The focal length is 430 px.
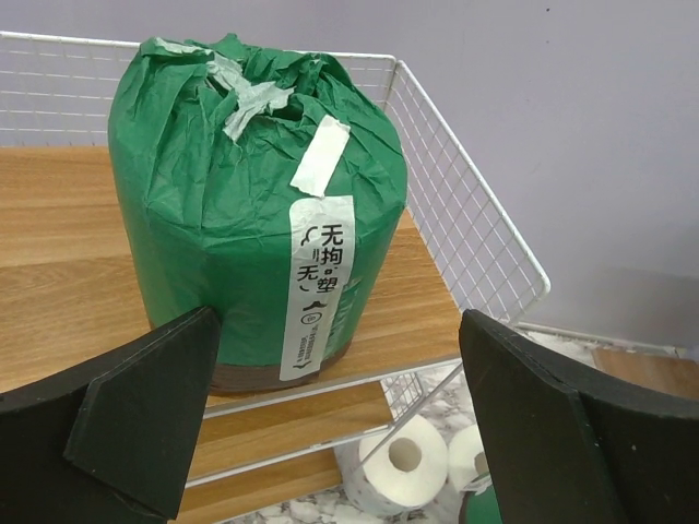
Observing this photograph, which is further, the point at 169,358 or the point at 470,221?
the point at 470,221

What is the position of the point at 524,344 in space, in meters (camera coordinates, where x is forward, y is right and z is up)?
(0.105, 0.043, -0.019)

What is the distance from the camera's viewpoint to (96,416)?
79 millimetres

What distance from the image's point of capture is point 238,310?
0.479ft

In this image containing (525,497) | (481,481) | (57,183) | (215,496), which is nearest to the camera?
(525,497)

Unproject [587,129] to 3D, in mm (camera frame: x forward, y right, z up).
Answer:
(486, 269, 158)

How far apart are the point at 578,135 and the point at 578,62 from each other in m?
0.091

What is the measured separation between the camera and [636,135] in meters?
0.489

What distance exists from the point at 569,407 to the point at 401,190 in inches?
3.53

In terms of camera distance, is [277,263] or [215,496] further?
[215,496]

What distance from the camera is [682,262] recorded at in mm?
660

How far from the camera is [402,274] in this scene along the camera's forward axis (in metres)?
0.273

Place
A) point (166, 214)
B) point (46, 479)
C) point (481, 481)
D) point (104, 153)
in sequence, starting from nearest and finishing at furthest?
point (46, 479), point (166, 214), point (104, 153), point (481, 481)

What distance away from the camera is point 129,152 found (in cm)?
12.2

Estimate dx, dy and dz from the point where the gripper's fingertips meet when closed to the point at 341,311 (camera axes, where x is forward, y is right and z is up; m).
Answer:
(0.017, 0.002, 0.001)

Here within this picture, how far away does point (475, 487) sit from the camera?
0.469 m

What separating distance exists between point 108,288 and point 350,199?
0.160 metres

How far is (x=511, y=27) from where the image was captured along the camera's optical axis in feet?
1.330

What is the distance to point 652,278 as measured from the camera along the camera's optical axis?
2.283 ft

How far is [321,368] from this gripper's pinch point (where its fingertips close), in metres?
0.071

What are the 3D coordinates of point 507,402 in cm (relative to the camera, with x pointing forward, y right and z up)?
(10.1, 3.7, -3.2)

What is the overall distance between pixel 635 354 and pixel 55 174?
3.059 ft

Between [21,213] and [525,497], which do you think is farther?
[21,213]

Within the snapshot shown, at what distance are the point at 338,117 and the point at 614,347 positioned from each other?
2.874 ft

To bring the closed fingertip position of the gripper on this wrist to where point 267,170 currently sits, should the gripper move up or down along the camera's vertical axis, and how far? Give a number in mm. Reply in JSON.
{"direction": "up", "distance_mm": 47}

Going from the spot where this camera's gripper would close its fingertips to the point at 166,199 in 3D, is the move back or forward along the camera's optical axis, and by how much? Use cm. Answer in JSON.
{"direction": "back", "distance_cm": 3.0}
